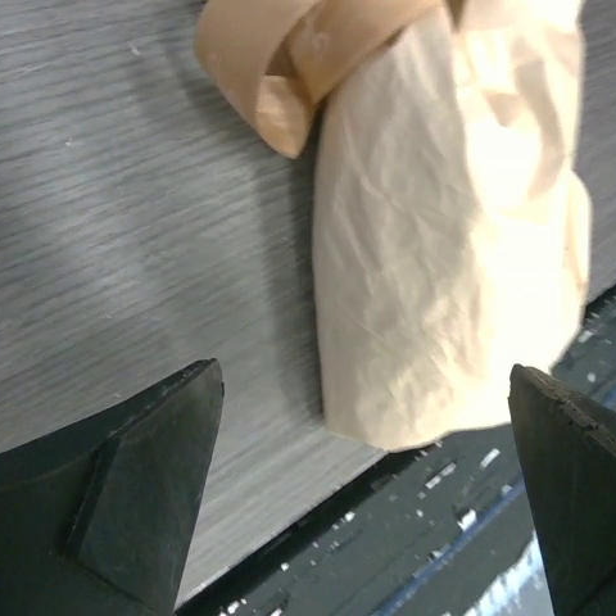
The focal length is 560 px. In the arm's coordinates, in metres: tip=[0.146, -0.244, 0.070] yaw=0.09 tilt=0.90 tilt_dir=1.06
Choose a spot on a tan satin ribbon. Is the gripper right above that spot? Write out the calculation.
Tan satin ribbon: at (276, 32)
Spot straight below the gripper: (263, 337)
Offset right in the image ≈ -0.017 m, ignoring height (the point only appears right of the landing spot because of the viewpoint)
Offset up in the image ≈ 0.088 m
Image right, in the arm's axes = (cos(yaw), sin(yaw)) = (cos(0.09), sin(0.09)) = (0.996, 0.090)
Image up, in the arm's axes = (-sin(yaw), cos(yaw)) = (-0.090, 0.996)
Move = offset right · image right + offset up · image up = -0.017 · (0.996, 0.090) + 0.088 · (-0.090, 0.996) = (-0.025, 0.086) m
Goal = tip + move = (0.146, -0.244) + (-0.025, 0.086) = (0.121, -0.158) m
Distance to move = √((-0.025)² + 0.086²) = 0.090 m
Lined up (within 0.02 m)? 0.090 ≥ 0.02, so no
